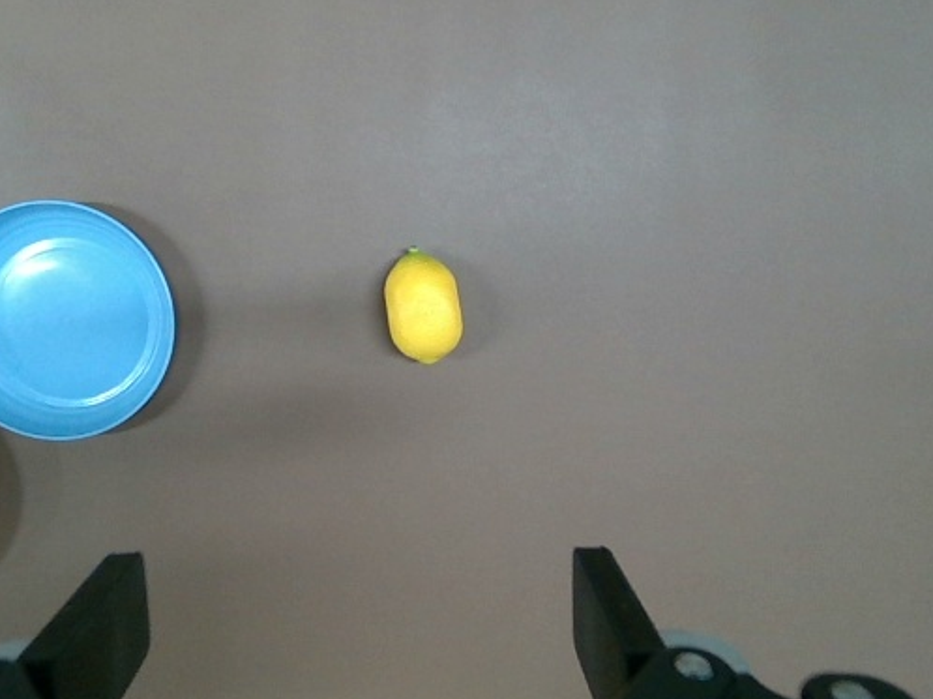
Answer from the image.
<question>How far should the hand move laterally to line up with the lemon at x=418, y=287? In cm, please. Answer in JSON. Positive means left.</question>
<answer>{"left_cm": -2.2}</answer>
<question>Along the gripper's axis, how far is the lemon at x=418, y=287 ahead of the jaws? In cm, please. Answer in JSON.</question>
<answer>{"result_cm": 39.8}</answer>
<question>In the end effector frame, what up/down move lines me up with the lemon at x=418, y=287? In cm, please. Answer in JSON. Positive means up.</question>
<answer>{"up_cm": 2.0}</answer>
